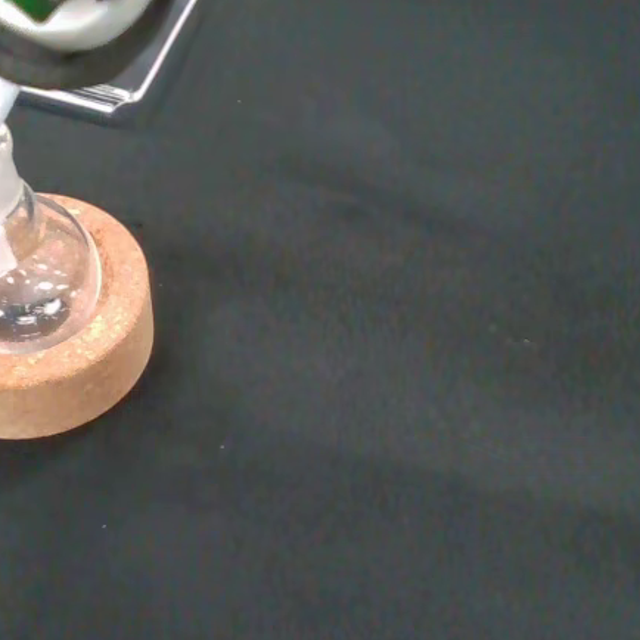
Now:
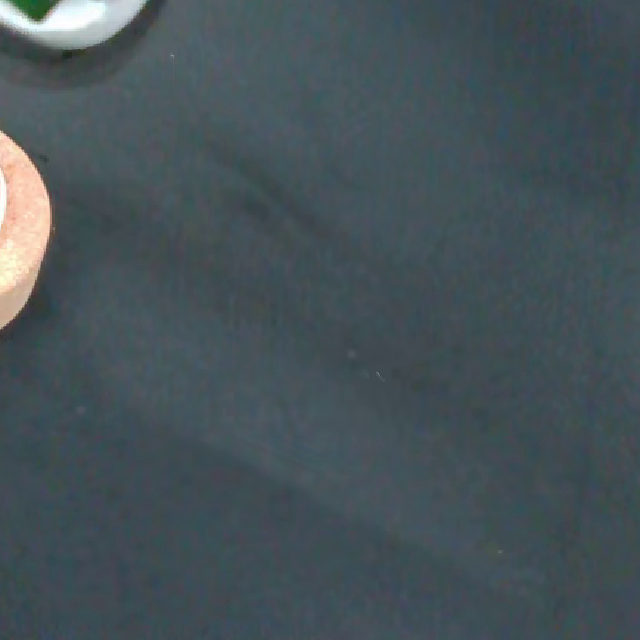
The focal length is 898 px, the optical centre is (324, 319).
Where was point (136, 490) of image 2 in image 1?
[298, 514]
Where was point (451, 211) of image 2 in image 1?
[562, 163]
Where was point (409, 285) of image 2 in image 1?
[536, 246]
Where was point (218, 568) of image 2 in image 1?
[405, 577]
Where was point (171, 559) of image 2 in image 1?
[352, 577]
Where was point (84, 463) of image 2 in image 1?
[239, 499]
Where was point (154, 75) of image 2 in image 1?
[224, 124]
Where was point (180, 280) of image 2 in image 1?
[294, 302]
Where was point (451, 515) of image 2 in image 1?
out of view
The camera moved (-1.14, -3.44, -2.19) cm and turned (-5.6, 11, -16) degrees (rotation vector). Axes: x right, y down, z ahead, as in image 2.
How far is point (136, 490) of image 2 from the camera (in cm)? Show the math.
Same point in image 1: (298, 514)
Lens distortion: small
With the camera's turn undone = (298, 514) rotated by (5.6, -11, 16) degrees = (84, 390)
Shift in y = 390 - 490 = -100 px
Pixels from centre = 390 - 319 = 71 px
Depth = (focal length * move down - pixels from centre * move ahead) / shift = (898 * (-3.44) - 71 * (-2.19)) / (-100) = (-3089.12 - (-155.49)) / (-100) = -2933.63 / (-100) = 29.3 cm
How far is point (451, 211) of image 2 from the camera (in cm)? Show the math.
Same point in image 1: (562, 163)
Lens distortion: small
With the camera's turn undone = (562, 163) rotated by (5.6, -11, 16) degrees = (434, 126)
Shift in y = 126 - 211 = -85 px
Pixels from centre = 126 - 319 = -193 px
Depth = (focal length * move down - pixels from centre * move ahead) / shift = (898 * (-3.44) - (-193) * (-2.19)) / (-85) = (-3089.12 - 422.67) / (-85) = -3511.79 / (-85) = 41.3 cm
